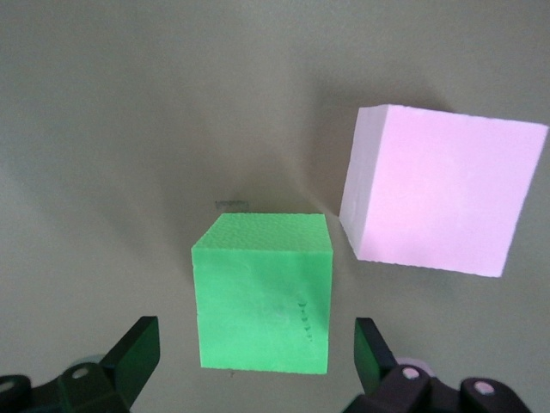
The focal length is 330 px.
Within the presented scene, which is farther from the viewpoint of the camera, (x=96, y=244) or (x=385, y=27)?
(x=96, y=244)

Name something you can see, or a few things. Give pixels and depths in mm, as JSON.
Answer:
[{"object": "pink cube", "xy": [438, 190], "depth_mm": 127}, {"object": "green cube", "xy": [262, 293], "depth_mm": 139}]

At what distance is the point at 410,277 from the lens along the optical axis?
20.0 cm

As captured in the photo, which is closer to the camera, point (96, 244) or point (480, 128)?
point (480, 128)

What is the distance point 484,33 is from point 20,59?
0.806ft

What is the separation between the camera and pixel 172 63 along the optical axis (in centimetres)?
17.8

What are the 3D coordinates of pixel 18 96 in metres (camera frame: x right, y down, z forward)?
(-0.148, -0.065, 0.188)

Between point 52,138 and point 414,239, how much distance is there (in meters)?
0.20

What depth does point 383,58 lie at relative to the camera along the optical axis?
0.17m

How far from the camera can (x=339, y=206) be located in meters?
0.19

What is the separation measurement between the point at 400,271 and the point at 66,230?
0.21m

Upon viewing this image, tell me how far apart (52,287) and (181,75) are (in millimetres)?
163

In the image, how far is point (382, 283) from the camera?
20.2 centimetres

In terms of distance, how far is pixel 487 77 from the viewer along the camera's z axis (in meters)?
0.17

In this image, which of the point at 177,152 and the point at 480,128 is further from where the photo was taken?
the point at 177,152

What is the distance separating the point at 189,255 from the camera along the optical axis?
207 mm

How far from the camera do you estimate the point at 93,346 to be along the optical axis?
0.23 m

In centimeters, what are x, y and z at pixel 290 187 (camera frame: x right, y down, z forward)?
(0.7, -1.3, 19.1)
